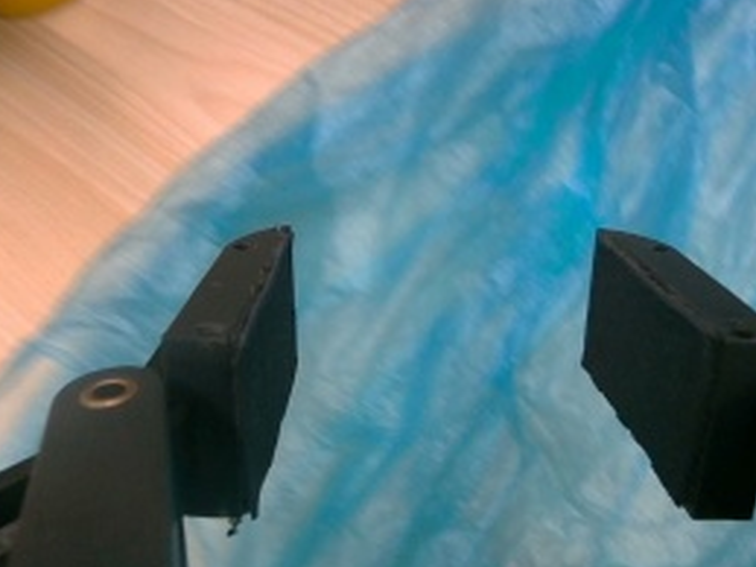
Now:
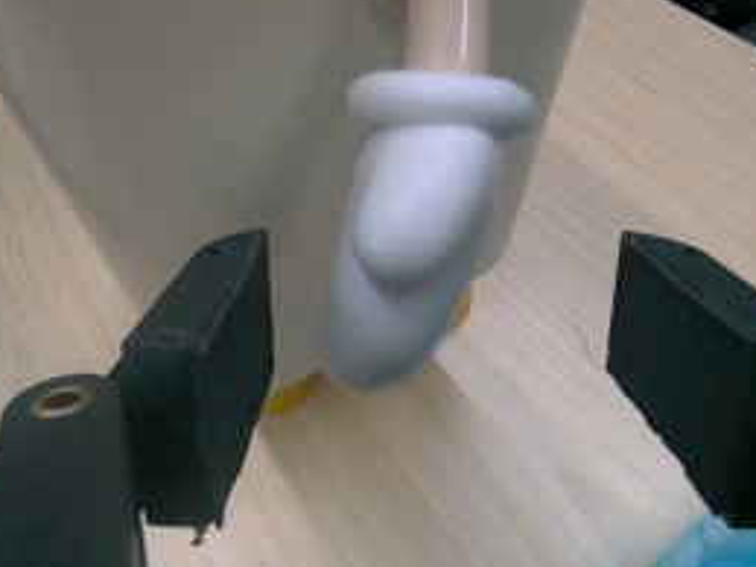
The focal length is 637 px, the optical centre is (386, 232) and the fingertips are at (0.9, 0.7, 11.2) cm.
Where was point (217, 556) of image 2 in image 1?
out of view
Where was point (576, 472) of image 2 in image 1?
[214, 92]
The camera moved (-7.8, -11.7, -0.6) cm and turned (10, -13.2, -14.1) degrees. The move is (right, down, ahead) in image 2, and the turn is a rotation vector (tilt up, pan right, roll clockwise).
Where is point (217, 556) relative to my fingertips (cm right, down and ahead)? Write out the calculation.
Match in image 1: out of view, so can't triangulate
Depth ≈ 24.0 cm
Right of the camera = (x - centre x) · depth / focal length = (217 - 386) · 24.0 / 637 = -6.4 cm
Down from the camera = (y - centre y) · depth / focal length = (556 - 232) · 24.0 / 637 = 12.2 cm
From the fingertips = (right, down, depth) - fingertips = (-6.4, 12.2, 24.0) - (0.9, 0.7, 11.2) = (-7.3, 11.5, 12.8) cm
Would the fingertips close on that exact spot? no
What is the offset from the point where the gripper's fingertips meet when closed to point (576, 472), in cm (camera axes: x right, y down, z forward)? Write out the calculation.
Match in image 1: (214, 92)
Lens distortion: small
With the camera's turn undone = (214, 92) rotated by (-10, 13.2, 14.1) degrees = (390, 189)
Parallax in y = 189 - 472 = -283 px
Pixels from centre = 189 - 232 = -43 px
Depth = (focal length · move down - pixels from centre · move ahead) / parallax = (637 · (-11.7) - (-43) · (-0.6)) / (-283) = (-7452.9 - 25.8) / (-283) = -7478.7 / (-283) = 26.4 cm
Right of the camera = (x - centre x) · depth / focal length = (576 - 386) · 26.4 / 637 = 7.9 cm
Down from the camera = (y - centre y) · depth / focal length = (472 - 232) · 26.4 / 637 = 9.9 cm
From the fingertips = (right, down, depth) - fingertips = (7.9, 9.9, 26.4) - (0.9, 0.7, 11.2) = (7.0, 9.2, 15.2) cm
Would the fingertips close on that exact spot? no
